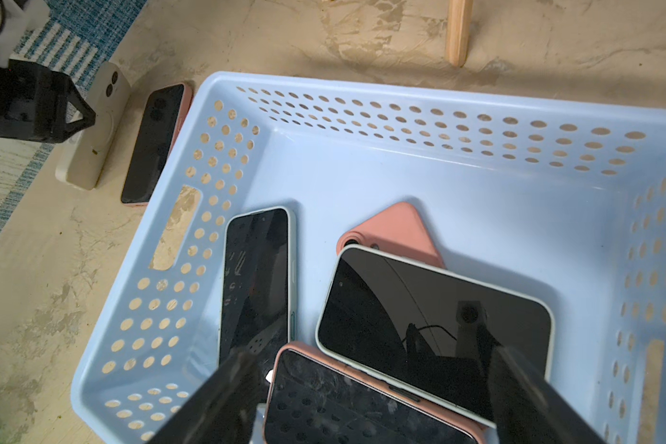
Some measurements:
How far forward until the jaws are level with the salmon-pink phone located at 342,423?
roughly 6.7 centimeters
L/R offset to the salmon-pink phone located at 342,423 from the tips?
left by 2.3 centimeters
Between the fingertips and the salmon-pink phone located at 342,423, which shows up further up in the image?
the fingertips
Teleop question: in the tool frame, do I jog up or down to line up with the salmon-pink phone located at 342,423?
down
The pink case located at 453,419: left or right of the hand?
right
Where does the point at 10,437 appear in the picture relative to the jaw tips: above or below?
below
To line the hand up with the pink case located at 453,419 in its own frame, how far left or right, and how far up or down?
right by 4.9 centimeters and down by 12.5 centimeters
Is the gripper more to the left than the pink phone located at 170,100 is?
no
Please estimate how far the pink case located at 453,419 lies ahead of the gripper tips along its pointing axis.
roughly 5.7 centimeters
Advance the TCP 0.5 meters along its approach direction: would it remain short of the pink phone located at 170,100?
no
